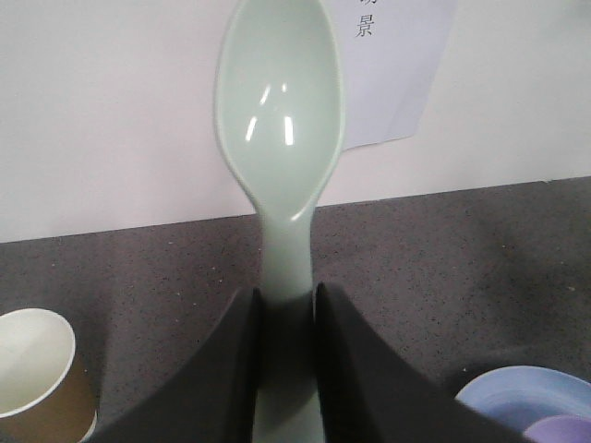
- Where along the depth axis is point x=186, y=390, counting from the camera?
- approx. 0.072 meters
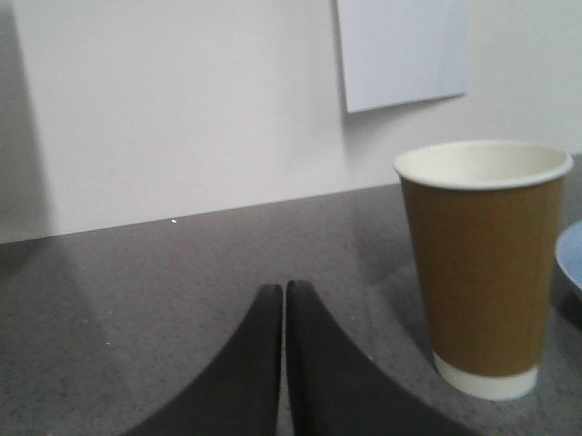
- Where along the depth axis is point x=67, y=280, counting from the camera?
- approx. 0.480 meters
